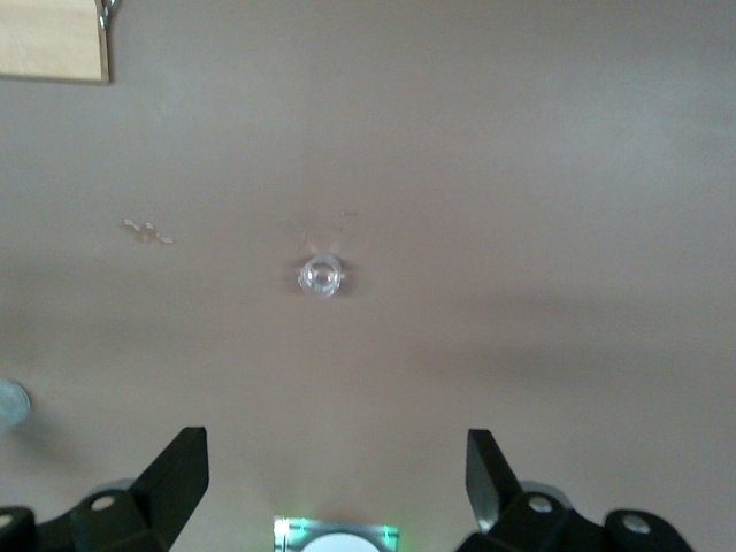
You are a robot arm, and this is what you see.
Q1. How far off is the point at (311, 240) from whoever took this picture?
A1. 59.4 cm

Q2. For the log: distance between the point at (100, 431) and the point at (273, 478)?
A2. 26.9 cm

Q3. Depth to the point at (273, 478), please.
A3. 68.1 cm

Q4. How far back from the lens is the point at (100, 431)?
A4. 66.5 cm

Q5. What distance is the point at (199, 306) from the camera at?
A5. 61.7 cm

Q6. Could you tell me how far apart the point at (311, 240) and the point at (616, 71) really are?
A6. 43.6 cm

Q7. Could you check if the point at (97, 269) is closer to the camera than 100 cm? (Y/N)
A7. Y

